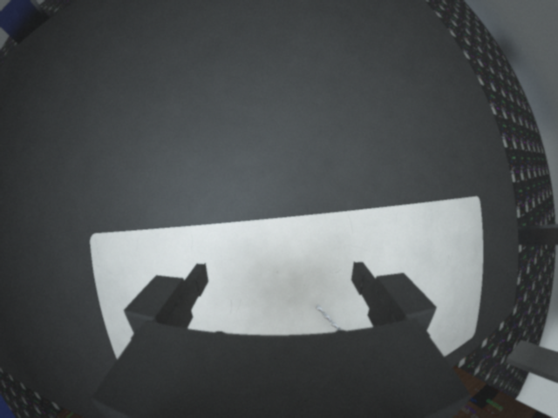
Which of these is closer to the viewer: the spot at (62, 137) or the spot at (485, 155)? the spot at (62, 137)
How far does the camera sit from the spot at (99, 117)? 21.2 centimeters
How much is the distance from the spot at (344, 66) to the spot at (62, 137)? 44.6 centimeters
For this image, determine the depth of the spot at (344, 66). 26.0 centimeters
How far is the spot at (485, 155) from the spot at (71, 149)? 72.7 centimeters
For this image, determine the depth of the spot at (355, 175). 24.5 centimeters
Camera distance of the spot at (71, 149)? 20.3 centimeters
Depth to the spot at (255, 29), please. 25.0 centimeters
